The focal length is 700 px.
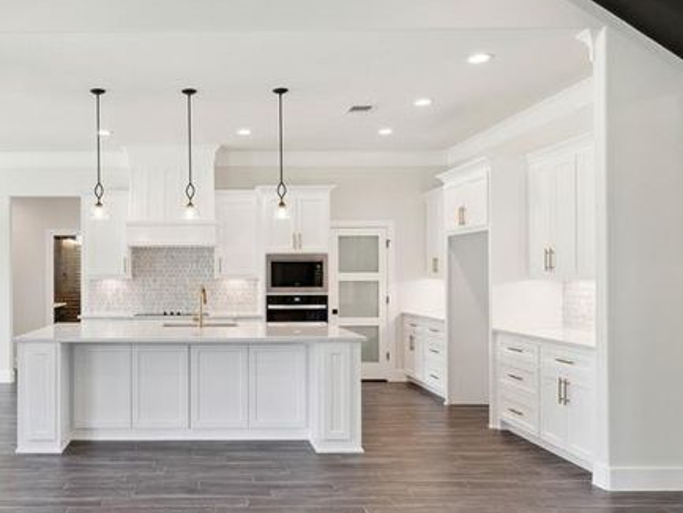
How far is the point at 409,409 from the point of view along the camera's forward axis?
279 inches

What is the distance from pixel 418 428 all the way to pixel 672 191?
108 inches

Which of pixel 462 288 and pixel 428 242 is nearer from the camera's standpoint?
pixel 462 288

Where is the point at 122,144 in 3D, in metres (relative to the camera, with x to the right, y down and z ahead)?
(-2.49, -1.27, 7.66)

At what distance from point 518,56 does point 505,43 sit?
384 millimetres

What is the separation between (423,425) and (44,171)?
213 inches

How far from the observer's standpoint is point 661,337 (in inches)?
185

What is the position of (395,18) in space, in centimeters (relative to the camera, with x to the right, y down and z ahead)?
(31, -149, 457)

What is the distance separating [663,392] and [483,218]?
8.45 ft

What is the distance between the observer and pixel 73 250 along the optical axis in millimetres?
10645

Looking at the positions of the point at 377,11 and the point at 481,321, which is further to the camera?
the point at 481,321

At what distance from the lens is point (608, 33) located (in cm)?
467

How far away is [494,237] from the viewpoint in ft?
22.1

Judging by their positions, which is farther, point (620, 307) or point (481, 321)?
point (481, 321)

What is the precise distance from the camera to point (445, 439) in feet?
19.3

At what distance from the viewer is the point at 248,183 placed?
8.69 metres

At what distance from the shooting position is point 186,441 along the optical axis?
17.8 ft

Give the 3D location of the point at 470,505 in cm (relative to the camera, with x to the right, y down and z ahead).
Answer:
(70, 142, 420)

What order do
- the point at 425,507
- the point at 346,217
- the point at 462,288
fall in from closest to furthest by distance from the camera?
the point at 425,507 < the point at 462,288 < the point at 346,217

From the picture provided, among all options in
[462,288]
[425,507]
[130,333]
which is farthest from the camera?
[462,288]

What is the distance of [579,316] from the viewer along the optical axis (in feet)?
21.7

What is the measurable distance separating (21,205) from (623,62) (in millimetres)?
8188

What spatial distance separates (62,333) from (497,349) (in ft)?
12.4
